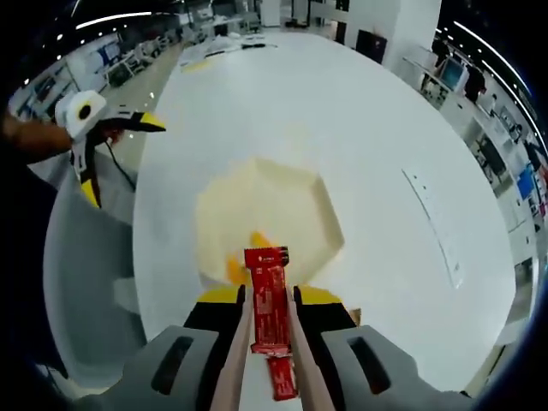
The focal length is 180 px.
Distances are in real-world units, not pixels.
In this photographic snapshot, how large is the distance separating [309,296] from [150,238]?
0.30 m

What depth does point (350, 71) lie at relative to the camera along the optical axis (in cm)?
57.6

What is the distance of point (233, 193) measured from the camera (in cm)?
29.1

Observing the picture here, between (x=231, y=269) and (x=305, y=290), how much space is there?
0.513ft

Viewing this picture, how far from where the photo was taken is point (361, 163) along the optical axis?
0.33 metres

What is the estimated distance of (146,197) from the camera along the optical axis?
30.7cm

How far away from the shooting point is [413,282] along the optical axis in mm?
221

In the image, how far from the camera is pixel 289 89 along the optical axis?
18.33 inches

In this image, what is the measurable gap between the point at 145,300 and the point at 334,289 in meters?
0.30

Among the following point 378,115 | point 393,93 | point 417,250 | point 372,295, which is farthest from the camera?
point 393,93

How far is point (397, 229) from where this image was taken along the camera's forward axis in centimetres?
26.6

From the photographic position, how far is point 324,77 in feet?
1.71

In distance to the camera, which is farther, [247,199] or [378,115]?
[378,115]

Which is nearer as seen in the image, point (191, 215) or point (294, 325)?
point (294, 325)

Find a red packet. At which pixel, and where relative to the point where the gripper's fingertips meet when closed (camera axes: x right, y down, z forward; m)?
(267,265), offset (-0.014, -0.008, 0.014)

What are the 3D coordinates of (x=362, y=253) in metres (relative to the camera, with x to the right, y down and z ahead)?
(0.143, 0.073, 0.252)

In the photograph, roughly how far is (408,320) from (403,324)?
0.01 meters

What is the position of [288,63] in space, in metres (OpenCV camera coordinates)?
(0.071, -0.601, 0.584)
